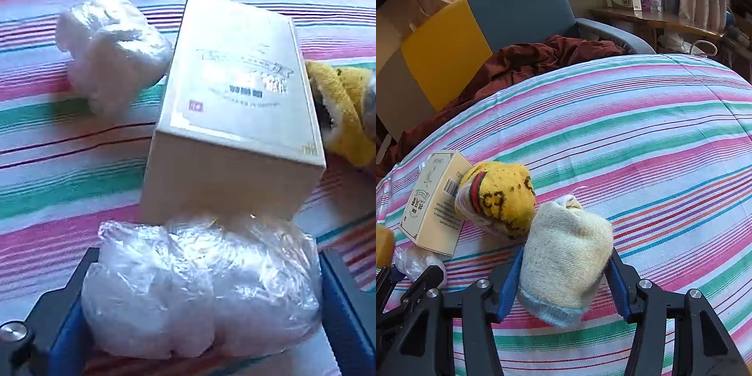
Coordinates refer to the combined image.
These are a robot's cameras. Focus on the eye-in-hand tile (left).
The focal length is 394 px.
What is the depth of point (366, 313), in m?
0.082
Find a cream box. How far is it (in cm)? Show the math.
Position in the image: (235, 112)
Edges: (161, 105), (322, 141)
Span in pixels = √((322 − 161)² + (141 − 105)²) = 165 px
True span ≈ 5.1 cm
Distance = focal length × true span ÷ span in pixels = 394 × 5.1 ÷ 165 = 12.2 cm
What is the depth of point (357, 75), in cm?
16.5
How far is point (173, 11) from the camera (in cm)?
25.0
